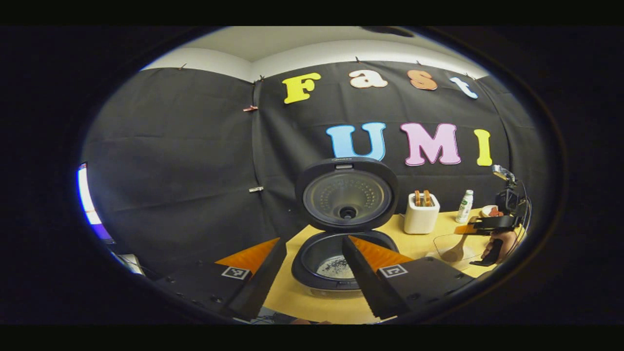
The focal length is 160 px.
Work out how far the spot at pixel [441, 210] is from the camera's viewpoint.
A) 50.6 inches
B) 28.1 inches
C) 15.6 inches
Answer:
B
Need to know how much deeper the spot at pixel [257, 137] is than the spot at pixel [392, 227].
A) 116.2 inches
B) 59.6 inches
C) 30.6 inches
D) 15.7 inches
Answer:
D
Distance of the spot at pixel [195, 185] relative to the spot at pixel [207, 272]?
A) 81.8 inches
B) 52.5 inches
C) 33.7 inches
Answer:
C
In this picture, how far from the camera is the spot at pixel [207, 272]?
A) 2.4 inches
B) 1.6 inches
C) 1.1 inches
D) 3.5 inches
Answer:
A
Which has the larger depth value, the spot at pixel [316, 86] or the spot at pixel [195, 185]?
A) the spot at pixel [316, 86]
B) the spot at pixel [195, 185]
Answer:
A
